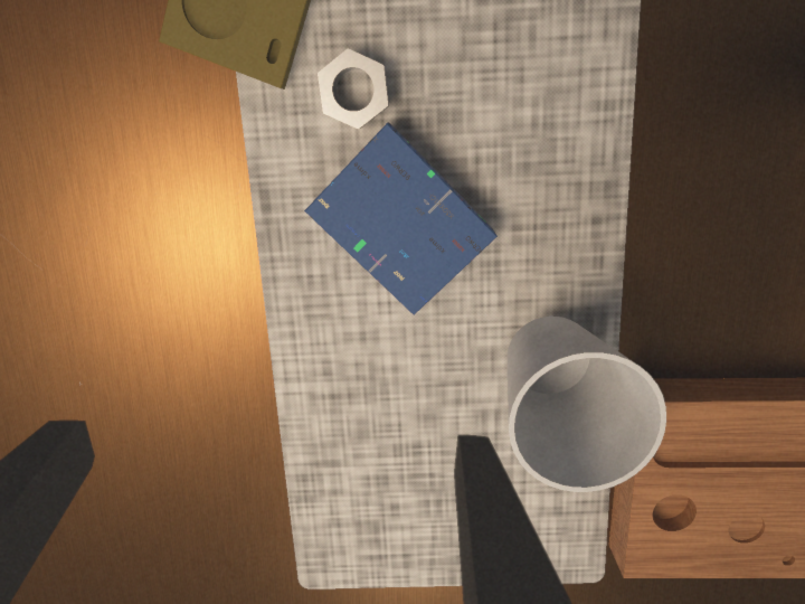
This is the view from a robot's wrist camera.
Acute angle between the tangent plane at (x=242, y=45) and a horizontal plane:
0 deg
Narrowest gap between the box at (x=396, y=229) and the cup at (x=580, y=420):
0.060 m
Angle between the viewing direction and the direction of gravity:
17 deg
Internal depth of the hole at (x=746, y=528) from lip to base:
0.003 m
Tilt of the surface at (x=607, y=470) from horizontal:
82 deg
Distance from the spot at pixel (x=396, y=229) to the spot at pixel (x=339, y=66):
0.099 m
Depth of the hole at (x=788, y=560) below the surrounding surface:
0.004 m
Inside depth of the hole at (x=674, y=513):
0.014 m
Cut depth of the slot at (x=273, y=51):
0.007 m
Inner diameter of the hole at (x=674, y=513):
0.030 m
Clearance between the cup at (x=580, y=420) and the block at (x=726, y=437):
0.023 m
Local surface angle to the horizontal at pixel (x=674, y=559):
0 deg
